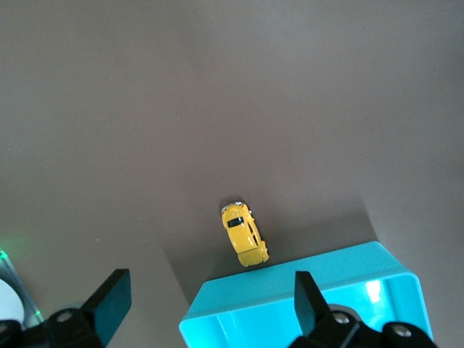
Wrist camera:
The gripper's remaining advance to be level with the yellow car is twenty-five centimetres.
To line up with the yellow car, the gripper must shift right.
